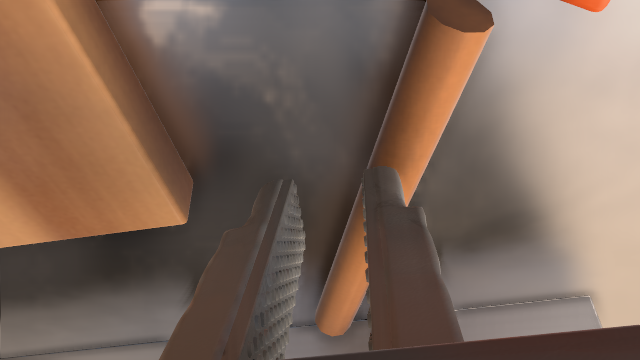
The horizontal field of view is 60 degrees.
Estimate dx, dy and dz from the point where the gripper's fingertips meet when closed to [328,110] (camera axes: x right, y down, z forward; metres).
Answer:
(-0.001, -0.034, 0.010)

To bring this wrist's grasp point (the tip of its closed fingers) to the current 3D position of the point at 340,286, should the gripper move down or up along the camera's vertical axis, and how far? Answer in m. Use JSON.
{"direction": "down", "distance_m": 0.040}

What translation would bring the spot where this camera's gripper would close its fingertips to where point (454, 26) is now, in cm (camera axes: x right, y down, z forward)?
(3.2, -5.0, -3.6)

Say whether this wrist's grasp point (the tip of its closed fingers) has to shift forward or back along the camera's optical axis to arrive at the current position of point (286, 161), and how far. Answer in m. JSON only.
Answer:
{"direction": "forward", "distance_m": 0.030}

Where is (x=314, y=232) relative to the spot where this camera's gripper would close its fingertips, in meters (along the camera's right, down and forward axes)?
(-0.007, 0.015, 0.067)

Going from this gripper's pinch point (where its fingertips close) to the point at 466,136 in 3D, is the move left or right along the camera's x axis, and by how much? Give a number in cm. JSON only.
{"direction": "right", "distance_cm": 5.1}

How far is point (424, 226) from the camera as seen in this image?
132mm

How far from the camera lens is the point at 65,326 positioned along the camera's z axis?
31.7cm

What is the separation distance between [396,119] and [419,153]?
15 millimetres

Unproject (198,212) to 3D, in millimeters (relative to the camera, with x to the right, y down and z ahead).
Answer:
(-52, 14, 239)

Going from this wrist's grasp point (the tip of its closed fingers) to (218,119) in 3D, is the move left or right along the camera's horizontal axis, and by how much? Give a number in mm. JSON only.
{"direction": "left", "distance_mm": 41}

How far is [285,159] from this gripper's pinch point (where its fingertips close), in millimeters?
38

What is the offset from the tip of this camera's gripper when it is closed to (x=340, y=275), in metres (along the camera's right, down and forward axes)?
(0.005, 0.034, 0.065)

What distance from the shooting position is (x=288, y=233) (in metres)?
0.158

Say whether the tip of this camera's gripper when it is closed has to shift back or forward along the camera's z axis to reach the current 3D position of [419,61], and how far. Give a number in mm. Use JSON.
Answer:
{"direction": "back", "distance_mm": 24}

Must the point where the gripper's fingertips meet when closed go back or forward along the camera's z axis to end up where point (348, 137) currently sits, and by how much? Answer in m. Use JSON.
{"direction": "forward", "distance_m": 0.021}

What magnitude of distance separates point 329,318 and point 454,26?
0.569ft

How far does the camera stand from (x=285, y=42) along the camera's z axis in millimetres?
173

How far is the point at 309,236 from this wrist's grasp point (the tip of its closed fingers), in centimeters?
7.2
